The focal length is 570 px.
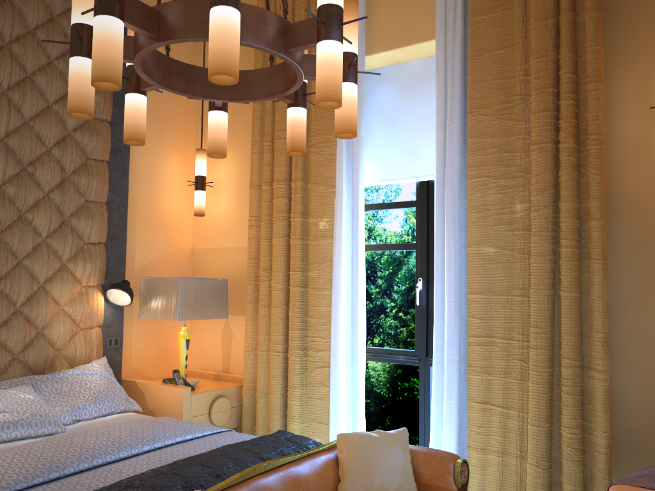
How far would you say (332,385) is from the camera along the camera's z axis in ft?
12.4

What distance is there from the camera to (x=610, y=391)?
303 cm

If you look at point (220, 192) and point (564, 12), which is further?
point (220, 192)

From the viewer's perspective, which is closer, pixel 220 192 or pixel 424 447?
pixel 424 447

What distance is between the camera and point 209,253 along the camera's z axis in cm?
469

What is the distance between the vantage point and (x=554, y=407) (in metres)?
3.05

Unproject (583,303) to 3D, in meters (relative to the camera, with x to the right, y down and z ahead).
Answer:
(1.35, 0.24, 3.00)

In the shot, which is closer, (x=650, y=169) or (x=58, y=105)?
(x=650, y=169)

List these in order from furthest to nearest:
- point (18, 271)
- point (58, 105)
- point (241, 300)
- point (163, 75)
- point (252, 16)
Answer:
point (241, 300)
point (58, 105)
point (18, 271)
point (163, 75)
point (252, 16)

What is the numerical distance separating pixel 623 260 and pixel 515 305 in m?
0.61

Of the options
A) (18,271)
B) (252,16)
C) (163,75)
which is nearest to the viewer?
(252,16)

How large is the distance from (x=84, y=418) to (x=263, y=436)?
1239 millimetres

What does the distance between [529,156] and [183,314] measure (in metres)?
2.43

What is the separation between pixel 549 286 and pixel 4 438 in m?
2.94

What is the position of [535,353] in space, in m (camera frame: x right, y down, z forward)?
(1.11, 0.52, 3.03)

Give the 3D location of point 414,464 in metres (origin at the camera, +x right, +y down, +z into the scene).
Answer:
(0.41, 0.97, 2.65)

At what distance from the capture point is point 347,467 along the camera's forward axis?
2.58 meters

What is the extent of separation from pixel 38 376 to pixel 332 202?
216 cm

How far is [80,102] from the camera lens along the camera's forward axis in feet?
6.40

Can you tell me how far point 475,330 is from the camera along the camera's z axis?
130 inches

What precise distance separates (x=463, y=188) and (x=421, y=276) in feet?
2.43

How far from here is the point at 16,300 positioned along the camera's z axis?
3470 mm

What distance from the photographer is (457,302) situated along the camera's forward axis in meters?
3.35
